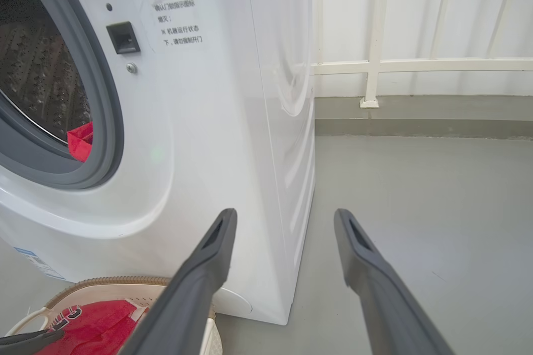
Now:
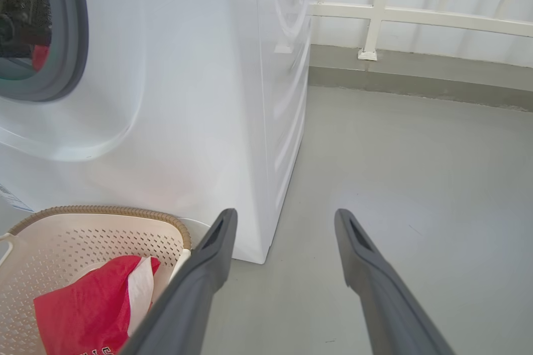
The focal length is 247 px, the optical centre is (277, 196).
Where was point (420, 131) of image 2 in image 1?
[431, 171]
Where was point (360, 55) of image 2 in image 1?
[362, 104]
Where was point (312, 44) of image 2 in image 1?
[315, 99]
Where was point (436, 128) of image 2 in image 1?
[447, 166]
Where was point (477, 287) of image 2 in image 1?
[516, 336]
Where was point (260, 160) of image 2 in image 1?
[278, 229]
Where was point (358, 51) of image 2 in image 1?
[359, 100]
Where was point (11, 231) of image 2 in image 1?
[47, 305]
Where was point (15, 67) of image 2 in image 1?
[58, 158]
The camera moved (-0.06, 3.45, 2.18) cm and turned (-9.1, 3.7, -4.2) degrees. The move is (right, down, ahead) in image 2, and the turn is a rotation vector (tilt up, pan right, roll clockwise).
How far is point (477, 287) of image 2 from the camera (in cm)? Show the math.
Same point in image 1: (516, 336)
Lens distortion: too large to triangulate
Estimated depth ≈ 44.6 cm
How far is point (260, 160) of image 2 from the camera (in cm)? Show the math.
Same point in image 1: (278, 229)
Lens distortion: small
Corrected for the turn = (278, 229) rotated by (9.1, -3.7, 4.2) degrees = (261, 189)
Shift in y = 189 - 160 = 29 px
Pixels from centre = 189 - 196 = -7 px
Depth = (focal length × move down - pixels from centre × move ahead) / shift = (247 × 3.45 - (-7) × 2.18) / 29 = (852.15 - (-15.26)) / 29 = 867.41 / 29 = 29.9 cm
